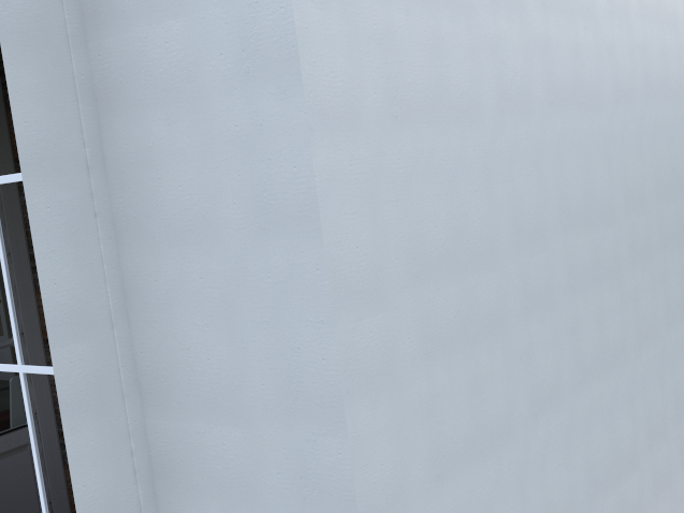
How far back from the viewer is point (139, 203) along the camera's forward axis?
8.11ft

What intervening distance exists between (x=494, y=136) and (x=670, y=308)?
63.4 inches

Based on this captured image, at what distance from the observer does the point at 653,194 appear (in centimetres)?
388

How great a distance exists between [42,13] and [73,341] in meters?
0.84

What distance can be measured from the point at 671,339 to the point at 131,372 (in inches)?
94.8

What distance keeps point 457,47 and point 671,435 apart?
83.5 inches

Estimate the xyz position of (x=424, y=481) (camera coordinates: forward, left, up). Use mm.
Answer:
(2430, -211, -574)

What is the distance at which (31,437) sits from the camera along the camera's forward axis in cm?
277

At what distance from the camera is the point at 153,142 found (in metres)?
2.40

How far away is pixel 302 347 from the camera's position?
2218 mm

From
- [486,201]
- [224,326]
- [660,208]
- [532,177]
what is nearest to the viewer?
[224,326]

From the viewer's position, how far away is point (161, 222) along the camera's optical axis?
95.7 inches

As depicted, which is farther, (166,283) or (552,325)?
(552,325)

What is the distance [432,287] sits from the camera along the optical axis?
2.49 meters

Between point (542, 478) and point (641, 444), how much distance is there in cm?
87

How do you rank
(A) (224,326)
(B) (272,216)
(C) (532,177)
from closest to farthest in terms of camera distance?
(B) (272,216) → (A) (224,326) → (C) (532,177)

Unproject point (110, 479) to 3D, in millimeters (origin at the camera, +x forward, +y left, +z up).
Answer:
(2498, 613, -589)

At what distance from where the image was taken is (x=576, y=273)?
10.6 ft

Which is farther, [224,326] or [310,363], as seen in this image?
[224,326]

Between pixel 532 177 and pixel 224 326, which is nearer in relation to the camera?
pixel 224 326

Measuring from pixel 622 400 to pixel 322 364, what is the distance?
174 cm

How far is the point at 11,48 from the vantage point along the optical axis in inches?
90.8

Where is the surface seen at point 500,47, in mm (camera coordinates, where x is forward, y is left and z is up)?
(2853, -474, 624)
